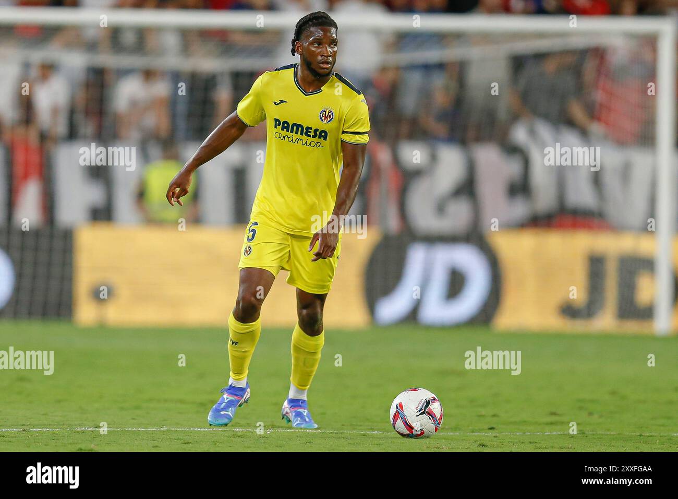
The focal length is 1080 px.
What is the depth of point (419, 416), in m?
6.25
